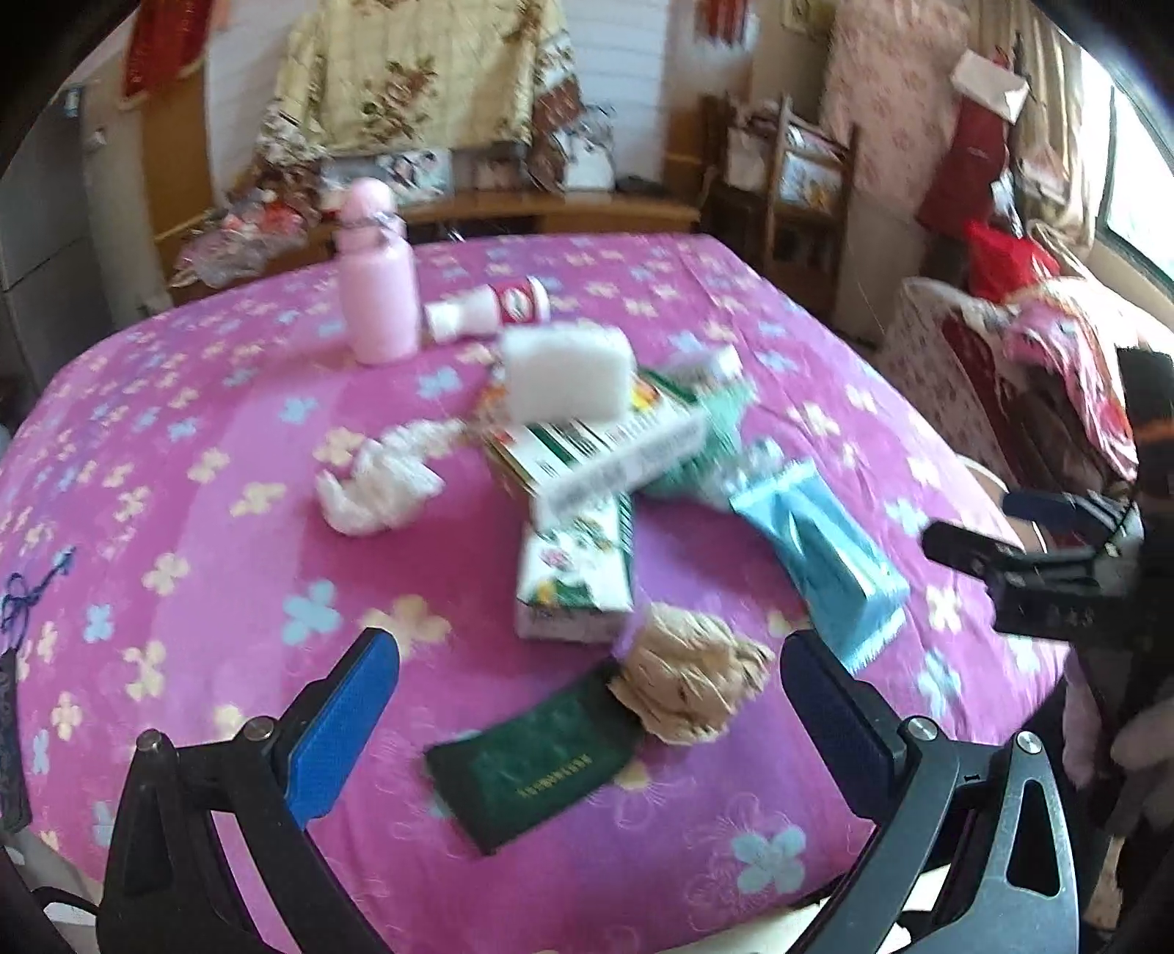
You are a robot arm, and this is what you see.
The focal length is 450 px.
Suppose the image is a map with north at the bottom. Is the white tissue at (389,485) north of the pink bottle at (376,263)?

yes

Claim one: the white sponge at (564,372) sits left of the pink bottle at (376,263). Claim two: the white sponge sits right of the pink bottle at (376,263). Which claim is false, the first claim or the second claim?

the first claim

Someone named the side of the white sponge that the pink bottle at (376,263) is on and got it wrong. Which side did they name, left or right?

right

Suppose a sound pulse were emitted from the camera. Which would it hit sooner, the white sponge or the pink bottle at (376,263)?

the white sponge

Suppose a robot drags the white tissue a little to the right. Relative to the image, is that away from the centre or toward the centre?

toward the centre

